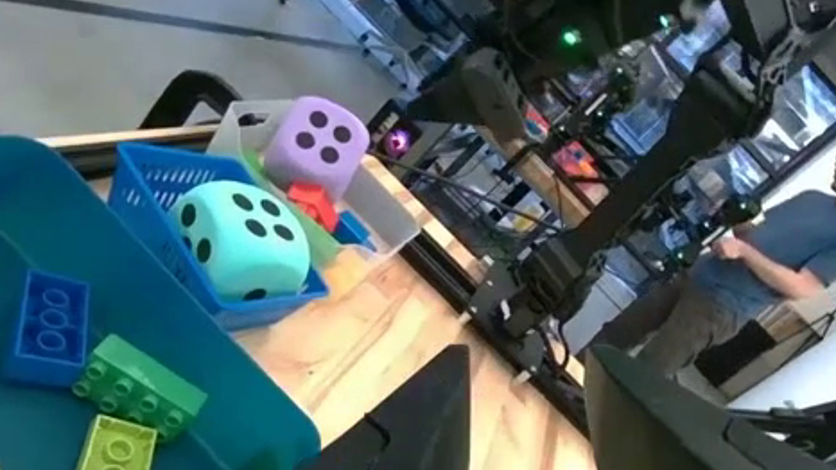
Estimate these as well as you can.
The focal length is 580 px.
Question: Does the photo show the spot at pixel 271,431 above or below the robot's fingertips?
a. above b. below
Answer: b.

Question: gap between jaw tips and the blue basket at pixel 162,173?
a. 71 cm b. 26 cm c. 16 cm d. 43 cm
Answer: d.

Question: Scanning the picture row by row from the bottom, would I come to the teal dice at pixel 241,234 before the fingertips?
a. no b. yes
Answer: a.

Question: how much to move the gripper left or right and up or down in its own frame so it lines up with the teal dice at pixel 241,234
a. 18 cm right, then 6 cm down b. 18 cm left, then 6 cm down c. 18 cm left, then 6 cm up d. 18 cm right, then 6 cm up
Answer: b.

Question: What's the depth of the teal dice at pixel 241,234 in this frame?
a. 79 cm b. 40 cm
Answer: b.

